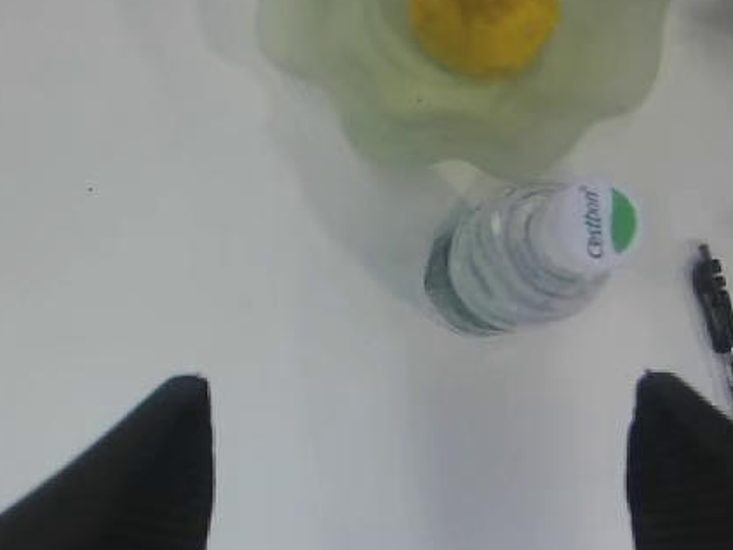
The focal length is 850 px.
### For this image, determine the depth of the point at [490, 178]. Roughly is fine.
around 46 cm

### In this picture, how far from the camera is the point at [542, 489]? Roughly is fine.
around 44 cm

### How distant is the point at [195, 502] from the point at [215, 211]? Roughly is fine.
around 33 cm

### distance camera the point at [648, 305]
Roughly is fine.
around 46 cm

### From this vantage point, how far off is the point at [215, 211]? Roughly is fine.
around 44 cm

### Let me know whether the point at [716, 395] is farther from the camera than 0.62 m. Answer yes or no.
no

